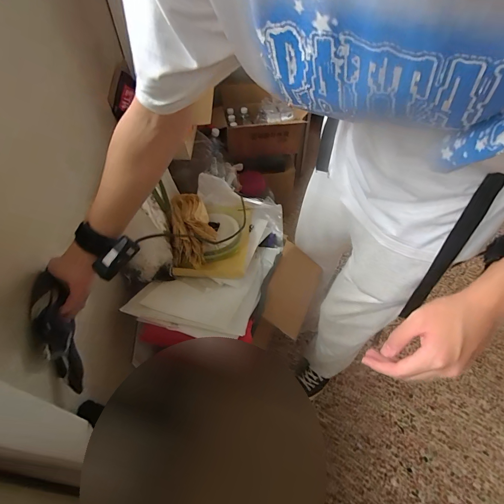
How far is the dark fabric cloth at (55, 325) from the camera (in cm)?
53.2
